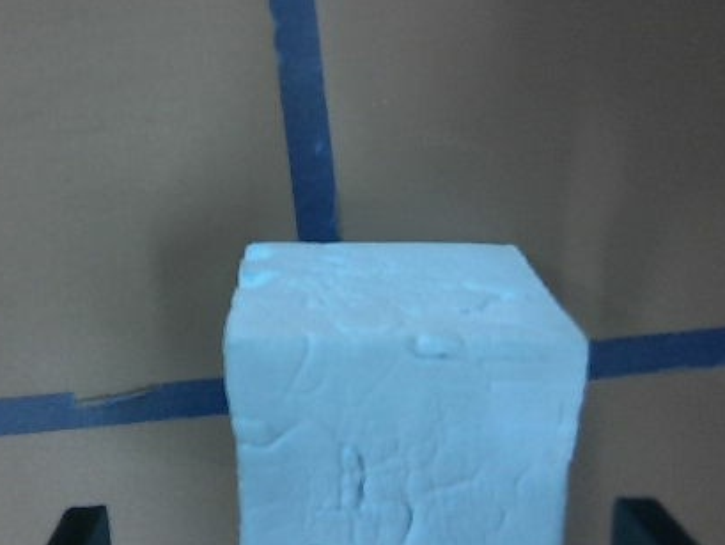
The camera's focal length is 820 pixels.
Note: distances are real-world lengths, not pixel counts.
Report the point-to-point distance between the point at (70, 102) and the point at (160, 405).
about 8cm
How far from the camera would you say the point at (670, 240) is?
about 19cm
Work out how far the point at (670, 240) is from the point at (41, 112).
about 15cm
What distance is there between the point at (493, 84) and the point at (254, 265)?
about 7cm
What's the z-distance of the point at (22, 132) from the camera?
about 18cm
So how far away from us is the point at (493, 84) in this picture?
about 18cm
How much more remote from the camera is the point at (160, 405) than the point at (254, 265)?
about 3cm
